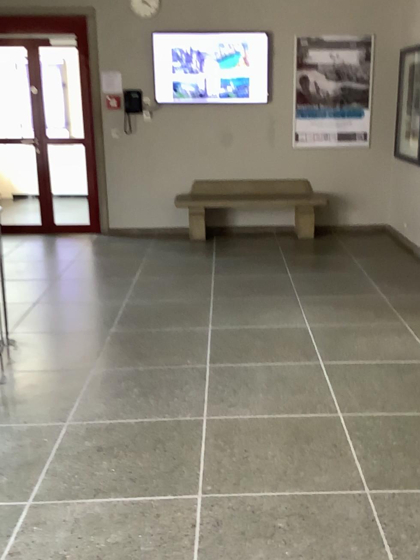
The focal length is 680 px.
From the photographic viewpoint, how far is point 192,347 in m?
4.36

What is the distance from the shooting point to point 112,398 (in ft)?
12.1

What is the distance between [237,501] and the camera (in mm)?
2749

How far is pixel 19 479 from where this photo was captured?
9.69ft

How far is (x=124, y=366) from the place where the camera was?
13.5 feet

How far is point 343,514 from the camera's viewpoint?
8.63 ft

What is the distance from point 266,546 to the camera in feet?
8.09

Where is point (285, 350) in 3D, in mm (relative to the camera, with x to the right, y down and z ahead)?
(476, 445, 4269)

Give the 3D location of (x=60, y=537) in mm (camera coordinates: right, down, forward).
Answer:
(-550, 950, 2571)

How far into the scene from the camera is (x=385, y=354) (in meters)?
4.19

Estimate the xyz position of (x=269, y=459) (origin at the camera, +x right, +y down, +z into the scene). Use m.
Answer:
(0.27, 0.80, 3.05)

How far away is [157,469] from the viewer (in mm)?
3003
